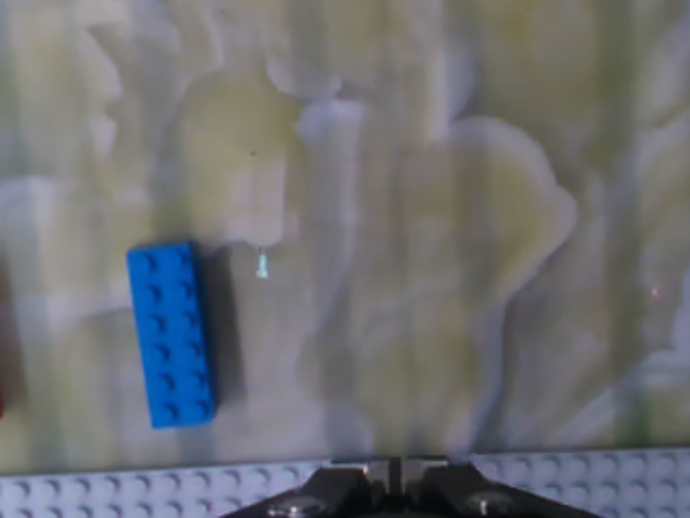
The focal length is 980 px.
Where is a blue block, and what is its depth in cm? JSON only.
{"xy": [162, 268], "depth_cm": 25.3}
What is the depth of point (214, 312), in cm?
26.4
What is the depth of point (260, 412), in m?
0.269
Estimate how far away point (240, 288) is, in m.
0.264
